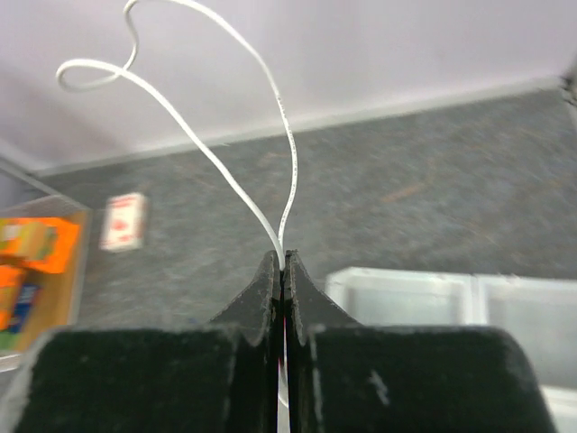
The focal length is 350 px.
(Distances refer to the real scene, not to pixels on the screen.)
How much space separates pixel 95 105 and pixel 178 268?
1.164 ft

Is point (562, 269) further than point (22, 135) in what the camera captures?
No

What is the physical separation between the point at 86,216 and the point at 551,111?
2.866 ft

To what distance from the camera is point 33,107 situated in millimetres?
681

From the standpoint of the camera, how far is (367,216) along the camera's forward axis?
1.835 ft

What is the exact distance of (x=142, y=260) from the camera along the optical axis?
65.5 centimetres

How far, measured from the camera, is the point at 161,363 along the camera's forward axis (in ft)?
0.11

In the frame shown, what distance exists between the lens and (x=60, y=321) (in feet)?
2.10

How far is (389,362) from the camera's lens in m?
0.03

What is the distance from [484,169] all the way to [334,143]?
9.71 inches

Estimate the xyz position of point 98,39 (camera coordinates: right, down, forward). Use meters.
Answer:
(-0.291, -0.275, 0.540)

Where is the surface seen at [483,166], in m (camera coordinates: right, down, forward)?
(0.302, -0.078, 0.537)

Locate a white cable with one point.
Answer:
(279, 242)

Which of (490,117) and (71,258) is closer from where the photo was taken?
(490,117)

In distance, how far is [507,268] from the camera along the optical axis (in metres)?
0.47

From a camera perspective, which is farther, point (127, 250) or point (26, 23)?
point (127, 250)

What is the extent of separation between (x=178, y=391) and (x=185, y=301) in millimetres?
598

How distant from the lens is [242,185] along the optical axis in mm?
658
